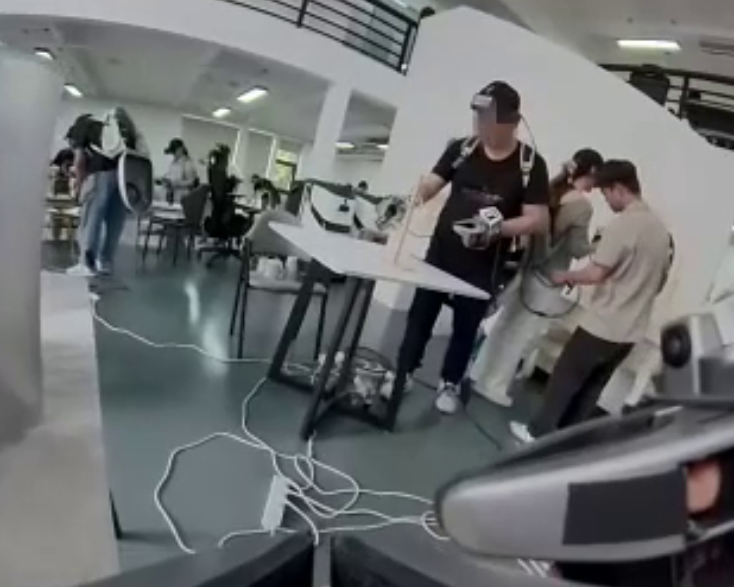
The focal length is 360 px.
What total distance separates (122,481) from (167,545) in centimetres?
29.4

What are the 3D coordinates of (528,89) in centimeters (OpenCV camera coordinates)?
(162.3, -206.5, 335.4)

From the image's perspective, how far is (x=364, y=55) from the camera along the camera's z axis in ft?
14.86

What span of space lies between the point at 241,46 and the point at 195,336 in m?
3.59

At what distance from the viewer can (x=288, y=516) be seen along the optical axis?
0.99 m

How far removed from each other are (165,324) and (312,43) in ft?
12.93

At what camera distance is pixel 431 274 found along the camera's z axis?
4.681 ft

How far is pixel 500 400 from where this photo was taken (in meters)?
2.37

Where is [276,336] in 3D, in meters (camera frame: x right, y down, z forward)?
(-0.607, 0.282, 2.346)

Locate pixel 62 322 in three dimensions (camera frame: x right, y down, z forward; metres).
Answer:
(-0.357, 0.021, 0.336)

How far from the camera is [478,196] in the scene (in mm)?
1738

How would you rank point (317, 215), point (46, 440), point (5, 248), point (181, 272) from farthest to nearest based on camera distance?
point (317, 215) > point (181, 272) > point (46, 440) > point (5, 248)

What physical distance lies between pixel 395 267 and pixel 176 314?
165.9cm

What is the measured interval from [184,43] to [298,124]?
2.46 m

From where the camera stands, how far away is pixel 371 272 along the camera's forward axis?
109.9 cm

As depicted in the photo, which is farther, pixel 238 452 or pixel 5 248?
pixel 238 452

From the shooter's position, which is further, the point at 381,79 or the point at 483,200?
the point at 381,79

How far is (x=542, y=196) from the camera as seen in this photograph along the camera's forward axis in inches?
65.14

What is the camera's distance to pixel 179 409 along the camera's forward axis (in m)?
1.32

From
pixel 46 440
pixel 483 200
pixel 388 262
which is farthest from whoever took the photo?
pixel 483 200

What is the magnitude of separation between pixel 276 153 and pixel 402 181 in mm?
2719

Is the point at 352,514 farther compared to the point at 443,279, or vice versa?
the point at 443,279

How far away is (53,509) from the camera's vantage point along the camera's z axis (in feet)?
0.46
